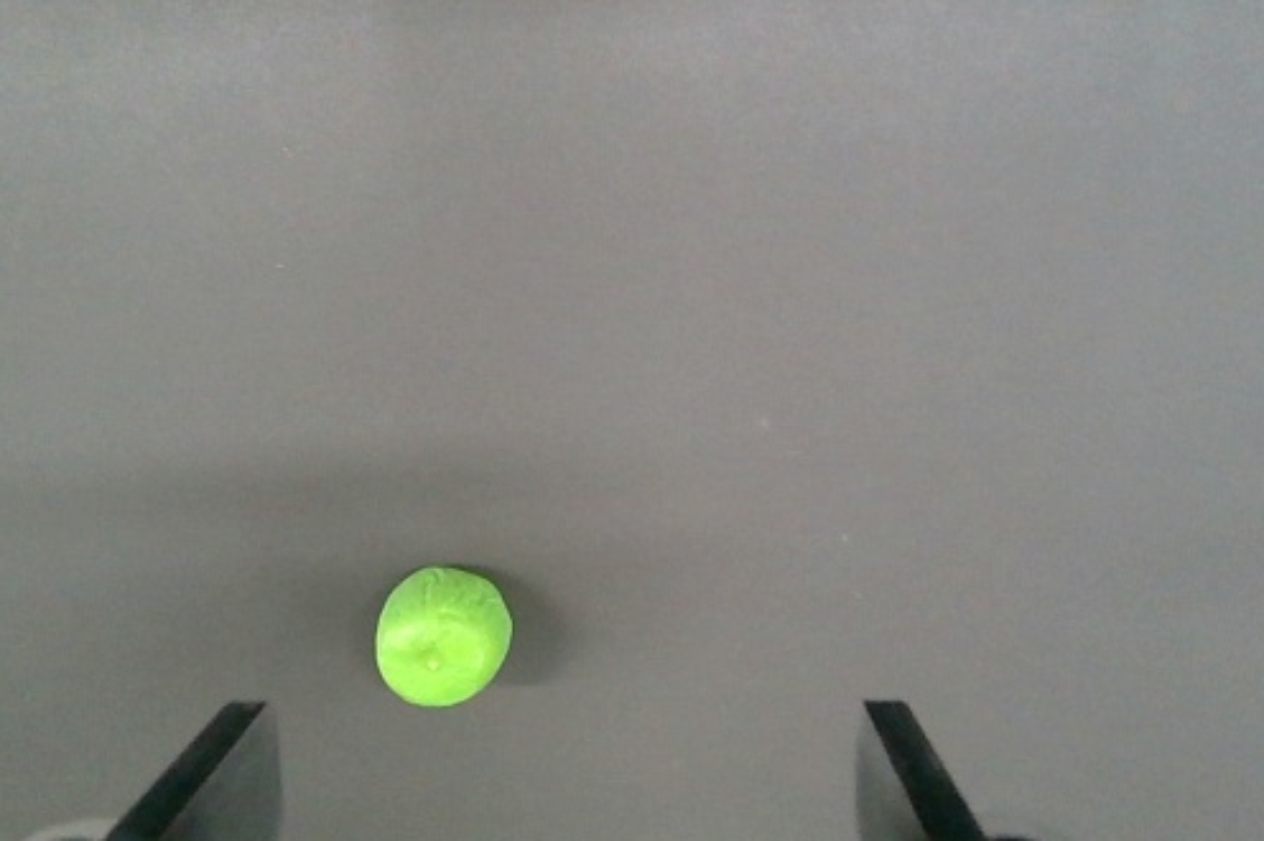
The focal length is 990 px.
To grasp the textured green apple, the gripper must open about 77 millimetres.
